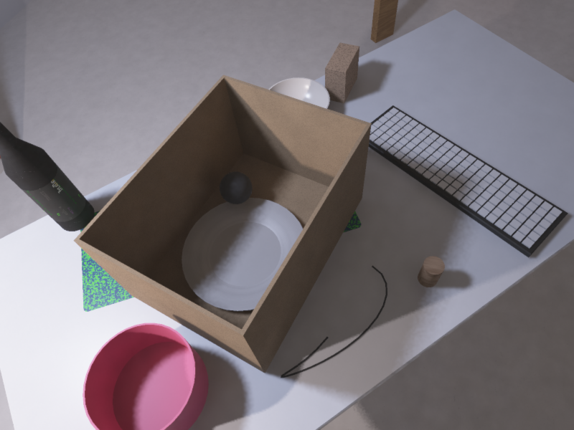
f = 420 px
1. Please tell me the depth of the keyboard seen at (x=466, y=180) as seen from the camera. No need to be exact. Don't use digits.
thirty-four inches
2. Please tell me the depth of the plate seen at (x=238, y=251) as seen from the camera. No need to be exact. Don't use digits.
thirty-three inches
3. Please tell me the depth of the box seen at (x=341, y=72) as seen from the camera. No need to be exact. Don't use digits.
thirty-eight inches
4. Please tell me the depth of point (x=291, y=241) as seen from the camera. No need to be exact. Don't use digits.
thirty-two inches
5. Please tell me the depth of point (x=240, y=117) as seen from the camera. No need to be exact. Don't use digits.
thirty-four inches
